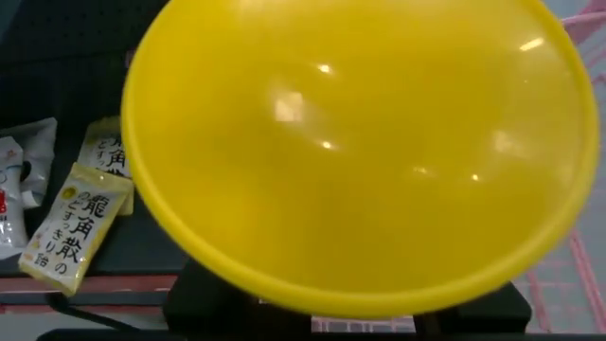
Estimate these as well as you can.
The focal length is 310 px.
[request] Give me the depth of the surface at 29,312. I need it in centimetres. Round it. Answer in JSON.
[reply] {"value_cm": 93}
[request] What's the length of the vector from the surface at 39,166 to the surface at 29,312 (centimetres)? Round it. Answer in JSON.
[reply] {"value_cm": 65}
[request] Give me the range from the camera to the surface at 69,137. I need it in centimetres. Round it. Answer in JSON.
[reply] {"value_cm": 61}
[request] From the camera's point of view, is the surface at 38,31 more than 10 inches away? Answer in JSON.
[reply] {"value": true}
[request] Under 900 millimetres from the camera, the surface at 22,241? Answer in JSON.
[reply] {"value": true}
